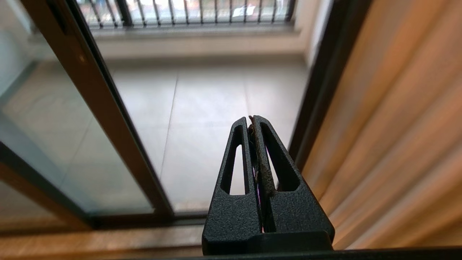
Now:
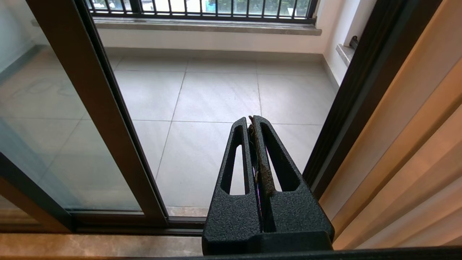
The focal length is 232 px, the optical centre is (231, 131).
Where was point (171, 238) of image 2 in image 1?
[178, 229]
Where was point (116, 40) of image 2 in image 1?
[109, 52]
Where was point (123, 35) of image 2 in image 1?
[116, 47]
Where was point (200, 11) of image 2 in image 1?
[186, 21]
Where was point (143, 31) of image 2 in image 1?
[134, 42]
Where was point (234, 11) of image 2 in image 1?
[218, 18]
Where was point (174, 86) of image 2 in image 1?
[168, 92]
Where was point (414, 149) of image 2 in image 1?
[344, 156]
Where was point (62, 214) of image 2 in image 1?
[84, 217]
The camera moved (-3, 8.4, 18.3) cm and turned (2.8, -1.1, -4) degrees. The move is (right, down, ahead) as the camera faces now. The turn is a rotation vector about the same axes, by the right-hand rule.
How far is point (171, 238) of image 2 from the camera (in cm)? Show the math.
Same point in image 1: (178, 229)
Lens distortion: small
Without the rotation = (178, 229) rotated by (-2.8, 1.1, 4) degrees = (174, 238)
Shift in x = 174 - 171 = 3 px, too small to triangulate
Depth by eye ~ 98.7 cm
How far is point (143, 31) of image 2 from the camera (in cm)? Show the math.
Same point in image 1: (134, 42)
Lens distortion: small
Without the rotation = (134, 42) rotated by (-2.8, 1.1, 4) degrees = (147, 49)
Shift in y = 49 - 31 = 18 px
Pixels from centre = 49 - 131 = -82 px
Depth = (focal length * move down - pixels from centre * move ahead) / shift = (232 * 8.4 - (-82) * 18.3) / 18 = (1948.8 - (-1500.6)) / 18 = 3449.4 / 18 = 191.6 cm
